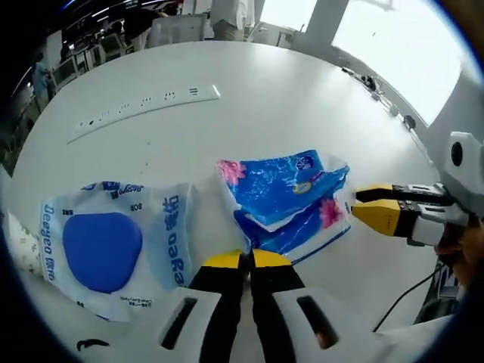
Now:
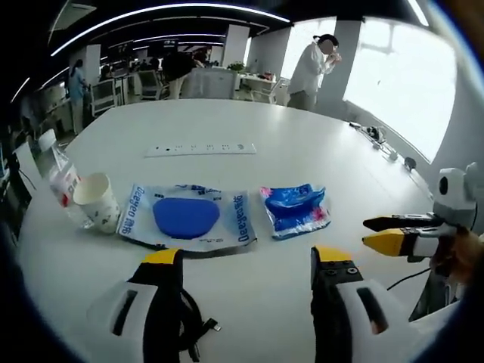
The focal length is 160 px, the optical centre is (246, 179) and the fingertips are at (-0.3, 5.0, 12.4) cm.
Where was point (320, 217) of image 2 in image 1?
[333, 219]
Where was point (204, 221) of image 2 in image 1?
[121, 259]
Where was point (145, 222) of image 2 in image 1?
[62, 262]
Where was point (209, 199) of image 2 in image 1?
[124, 210]
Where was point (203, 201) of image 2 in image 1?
[115, 216]
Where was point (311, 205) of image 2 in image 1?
[320, 199]
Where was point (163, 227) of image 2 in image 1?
[76, 271]
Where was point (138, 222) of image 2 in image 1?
[57, 262]
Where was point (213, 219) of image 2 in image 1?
[134, 253]
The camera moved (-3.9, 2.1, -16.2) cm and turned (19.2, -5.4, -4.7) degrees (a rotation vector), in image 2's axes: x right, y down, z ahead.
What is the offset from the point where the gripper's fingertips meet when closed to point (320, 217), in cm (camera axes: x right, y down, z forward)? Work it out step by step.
In image 1: (333, 219)
Lens distortion: significant, but it mostly cancels in the depth
With the camera's turn undone = (333, 219) rotated by (-19.2, 5.4, 4.7) degrees = (365, 299)
Parallax in y = 299 - 217 = 82 px
Pixels from centre = 299 - 179 = 120 px
Depth = (focal length * move down - pixels from centre * move ahead) / parallax = (160 * 2.1 - 120 * (-16.2)) / 82 = (336 - (-1944)) / 82 = 2280 / 82 = 27.8 cm
Right of the camera ~ 14.1 cm
Down from the camera ~ 7.3 cm
Offset = (right, down, depth) - fingertips = (14.1, 7.3, 27.8) - (-0.3, 5.0, 12.4) = (14.4, 2.3, 15.4) cm
Between the fingers? no
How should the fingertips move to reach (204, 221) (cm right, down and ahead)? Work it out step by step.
In image 1: (121, 259)
Lens distortion: too large to triangulate
Depth ~ 23.0 cm
Right of the camera ~ -6.4 cm
Down from the camera ~ 6.4 cm
Offset = (right, down, depth) - fingertips = (-6.4, 6.4, 23.0) - (-0.3, 5.0, 12.4) = (-6.1, 1.4, 10.6) cm
Between the fingers? no
